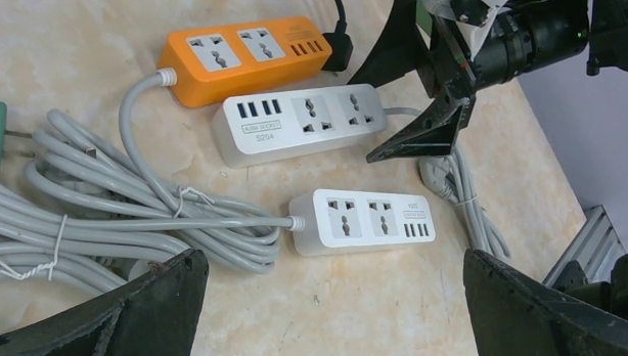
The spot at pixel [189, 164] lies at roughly 34.3 cm from the camera.
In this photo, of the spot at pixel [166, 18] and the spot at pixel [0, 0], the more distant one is the spot at pixel [166, 18].
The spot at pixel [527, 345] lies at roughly 9.6 cm from the camera.
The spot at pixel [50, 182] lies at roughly 25.0 cm from the camera.
